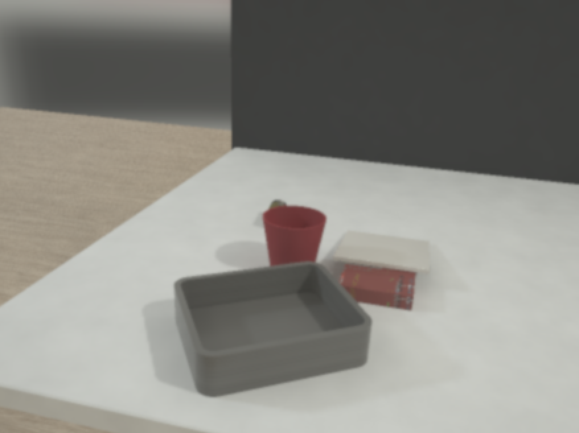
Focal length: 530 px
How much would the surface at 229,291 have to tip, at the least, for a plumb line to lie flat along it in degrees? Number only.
0

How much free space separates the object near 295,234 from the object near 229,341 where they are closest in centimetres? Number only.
3.5

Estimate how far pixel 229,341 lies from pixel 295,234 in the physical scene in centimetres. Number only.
18.0

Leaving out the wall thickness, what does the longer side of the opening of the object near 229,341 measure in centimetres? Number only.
17.3

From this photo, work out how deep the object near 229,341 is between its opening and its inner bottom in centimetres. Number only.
4.1

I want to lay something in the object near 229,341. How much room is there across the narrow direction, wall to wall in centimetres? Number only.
14.6

